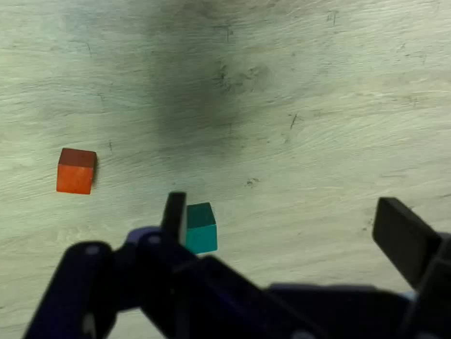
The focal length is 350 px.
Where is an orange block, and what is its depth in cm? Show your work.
Pixel: (75, 171)
Opposite edges: (74, 193), (78, 150)
Size in pixels = sqrt((78 - 74)**2 + (193 - 150)**2) = 43 px
Real size ~ 5.4 cm
Distance = focal length * real size / size in pixels = 350 * 5.4 / 43 = 44.0 cm
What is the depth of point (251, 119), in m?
0.455
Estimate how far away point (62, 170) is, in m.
0.416
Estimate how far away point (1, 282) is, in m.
0.512
